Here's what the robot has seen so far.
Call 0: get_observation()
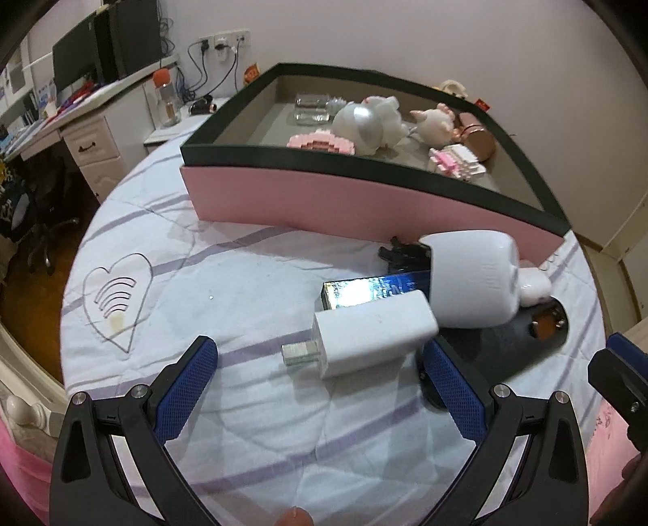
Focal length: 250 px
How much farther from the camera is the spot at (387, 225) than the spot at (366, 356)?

5.3 cm.

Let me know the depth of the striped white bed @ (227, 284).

13.5 cm.

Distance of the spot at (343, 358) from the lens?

9.1 cm.

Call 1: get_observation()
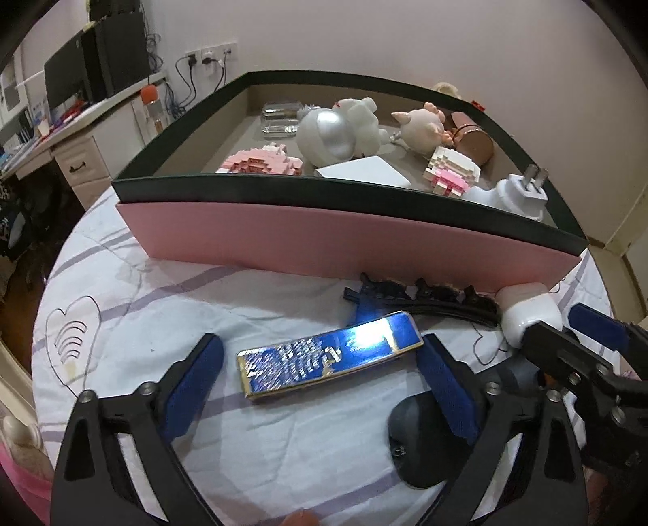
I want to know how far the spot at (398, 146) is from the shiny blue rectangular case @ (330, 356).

21.3 cm.

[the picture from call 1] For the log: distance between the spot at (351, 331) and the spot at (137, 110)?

112.7 cm.

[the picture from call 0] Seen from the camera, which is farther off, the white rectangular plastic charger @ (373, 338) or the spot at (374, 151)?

The spot at (374, 151).

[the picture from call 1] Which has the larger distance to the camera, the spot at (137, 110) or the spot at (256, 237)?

The spot at (137, 110).

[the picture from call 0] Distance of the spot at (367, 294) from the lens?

12.7 cm.

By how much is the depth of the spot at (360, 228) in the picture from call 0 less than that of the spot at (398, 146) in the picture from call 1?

6.7 cm.

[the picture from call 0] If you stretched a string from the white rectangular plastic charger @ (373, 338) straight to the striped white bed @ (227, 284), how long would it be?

8.7 cm.

